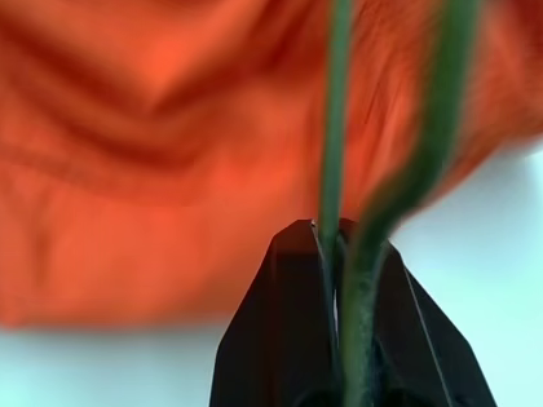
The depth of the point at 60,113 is 11 centimeters.
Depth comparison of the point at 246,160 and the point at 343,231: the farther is the point at 246,160.
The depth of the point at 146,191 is 11 centimeters.
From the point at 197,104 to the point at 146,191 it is 2 centimeters.
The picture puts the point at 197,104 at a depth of 11 centimeters.
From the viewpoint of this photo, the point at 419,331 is 7 centimeters away.
